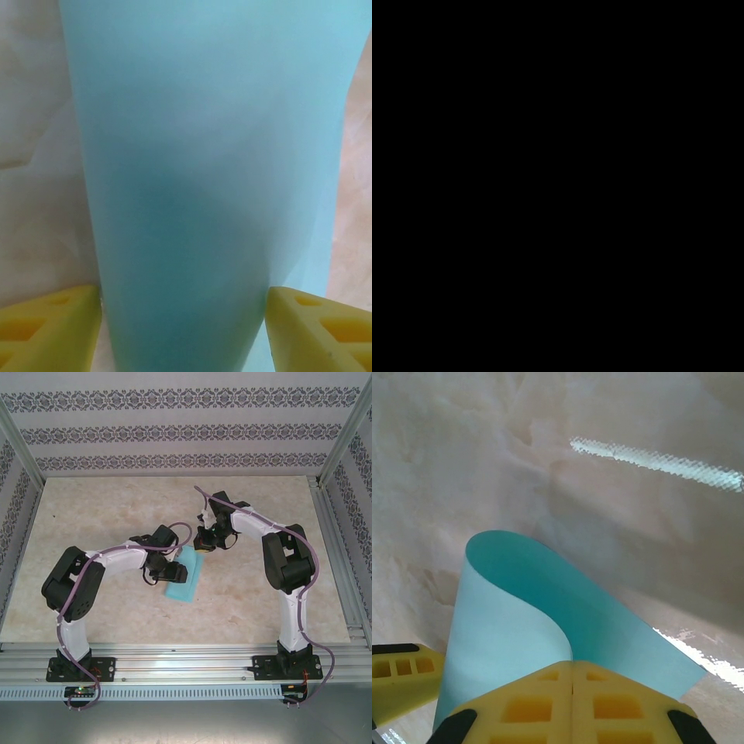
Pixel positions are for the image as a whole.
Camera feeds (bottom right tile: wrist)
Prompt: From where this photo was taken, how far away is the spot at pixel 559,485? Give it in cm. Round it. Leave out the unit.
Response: 12

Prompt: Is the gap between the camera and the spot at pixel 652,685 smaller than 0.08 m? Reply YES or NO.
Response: NO

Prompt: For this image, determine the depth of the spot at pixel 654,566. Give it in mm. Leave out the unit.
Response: 103

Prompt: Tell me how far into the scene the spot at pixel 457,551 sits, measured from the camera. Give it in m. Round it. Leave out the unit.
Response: 0.17

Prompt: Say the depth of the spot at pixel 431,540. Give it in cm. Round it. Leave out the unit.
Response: 18

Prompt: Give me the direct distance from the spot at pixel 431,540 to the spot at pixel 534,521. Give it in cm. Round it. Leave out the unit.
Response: 8

